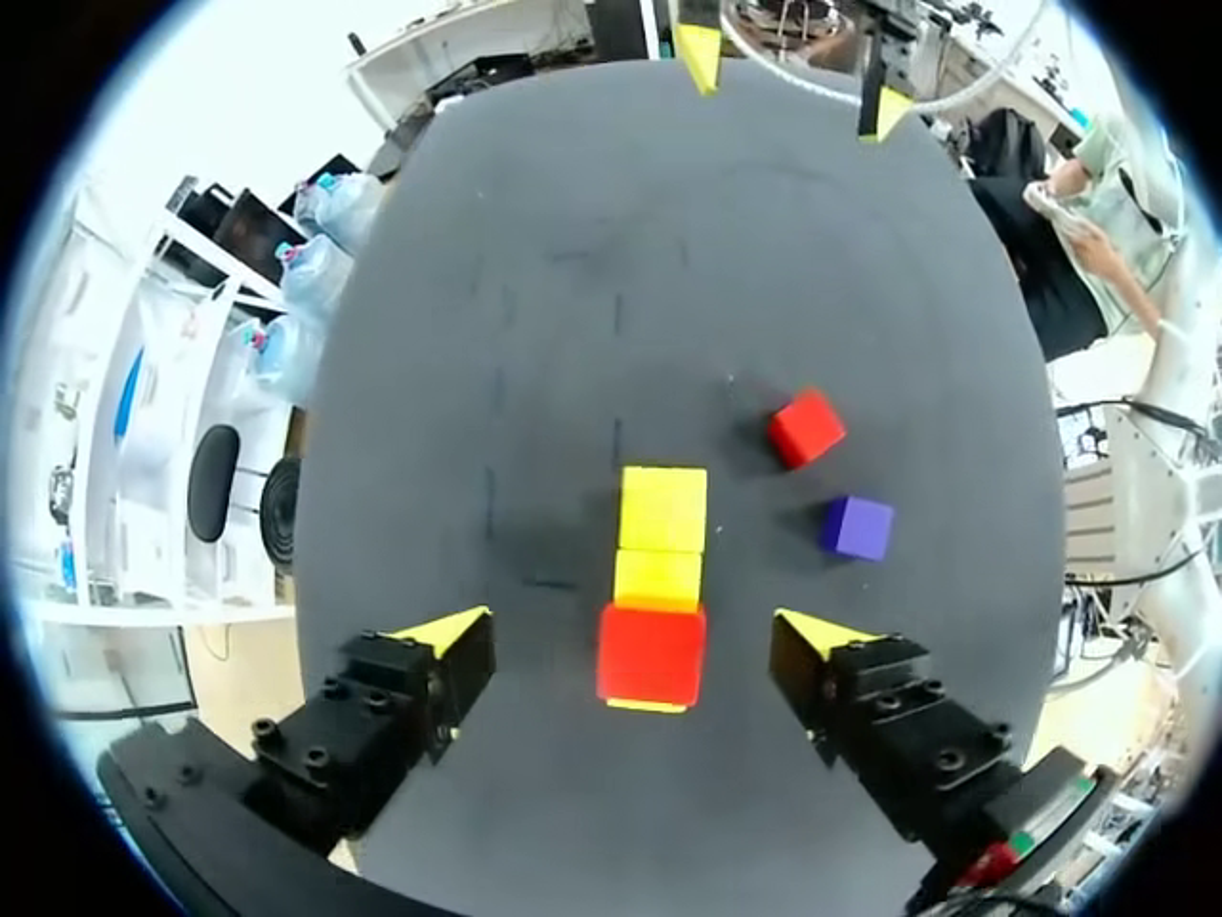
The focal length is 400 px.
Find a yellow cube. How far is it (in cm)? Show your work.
Location: (659, 581)
Endpoints: (615, 580), (699, 583)
Size in the image = √((699 − 615)² + (583 − 580)²) = 84 px
True size ≈ 3.1 cm
Depth = focal length × true size / size in the image = 400 × 3.1 / 84 = 14.8 cm
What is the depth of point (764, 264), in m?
0.255
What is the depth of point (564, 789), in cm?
21.0
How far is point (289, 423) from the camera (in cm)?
109.1
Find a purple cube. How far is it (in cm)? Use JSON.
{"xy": [854, 530], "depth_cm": 18.9}
